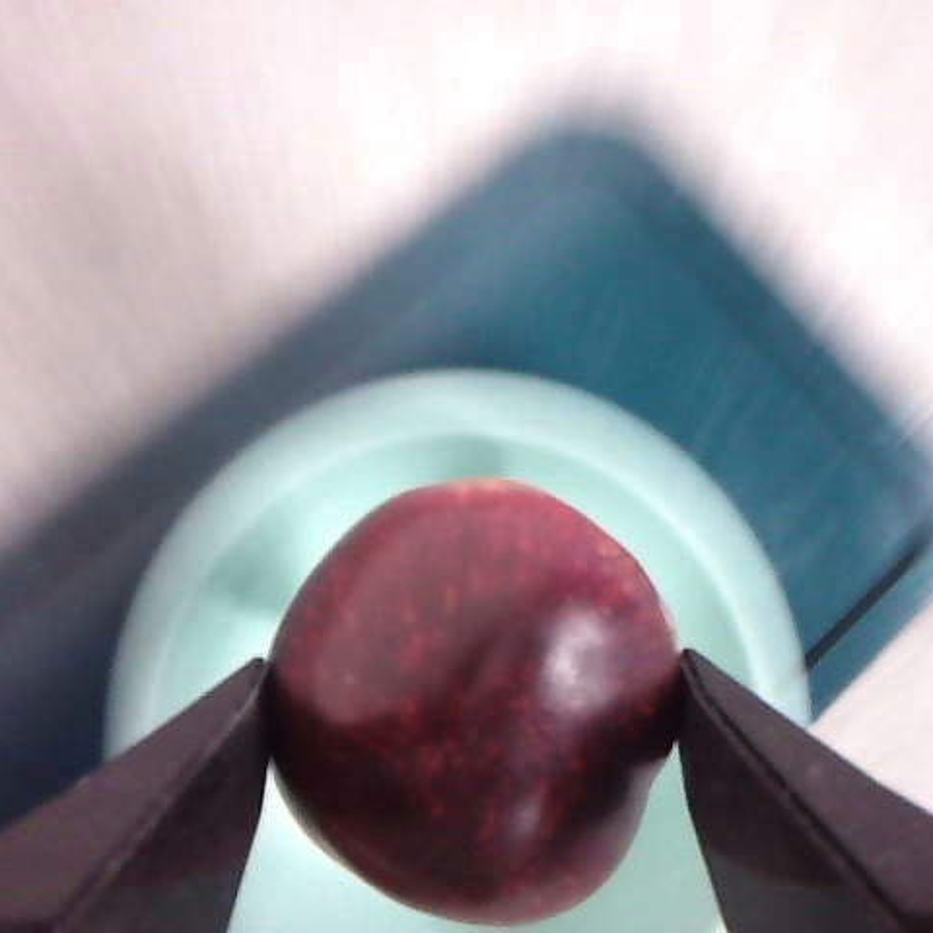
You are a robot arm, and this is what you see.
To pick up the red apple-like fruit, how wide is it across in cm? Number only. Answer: 5
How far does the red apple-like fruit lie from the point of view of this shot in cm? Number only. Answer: 10
